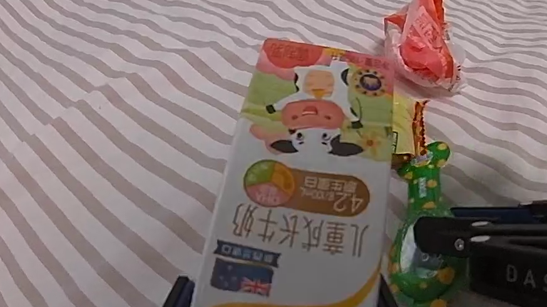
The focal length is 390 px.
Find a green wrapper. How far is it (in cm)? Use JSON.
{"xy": [424, 287], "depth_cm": 17.5}
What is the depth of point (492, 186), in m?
0.218
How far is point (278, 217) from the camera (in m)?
0.103
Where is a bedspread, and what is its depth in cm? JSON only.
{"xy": [27, 158], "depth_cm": 23.9}
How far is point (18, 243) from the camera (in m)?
0.203
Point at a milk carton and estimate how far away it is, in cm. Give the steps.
Position in the image: (300, 221)
Edge pixels: (212, 219), (384, 249)
Apparent size = sqrt((384 - 212)^2 + (249 - 219)^2) = 175 px
Real size: about 4.7 cm
Distance from the camera = focal length * real size / apparent size = 390 * 4.7 / 175 = 10.5 cm
